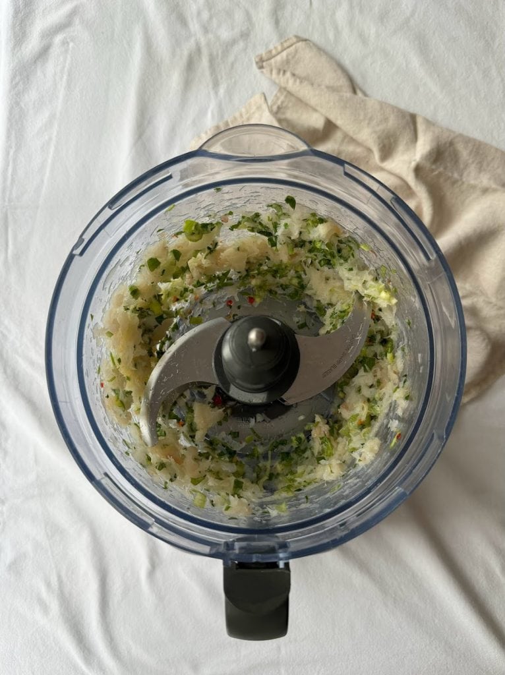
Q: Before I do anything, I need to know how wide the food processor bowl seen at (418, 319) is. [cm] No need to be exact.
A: 21
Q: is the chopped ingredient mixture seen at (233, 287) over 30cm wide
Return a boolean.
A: False
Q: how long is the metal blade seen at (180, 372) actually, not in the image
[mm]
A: 73
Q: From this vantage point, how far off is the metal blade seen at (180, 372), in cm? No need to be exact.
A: 47
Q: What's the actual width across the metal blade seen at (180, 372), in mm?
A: 32
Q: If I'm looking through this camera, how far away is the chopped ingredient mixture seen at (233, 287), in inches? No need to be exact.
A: 20
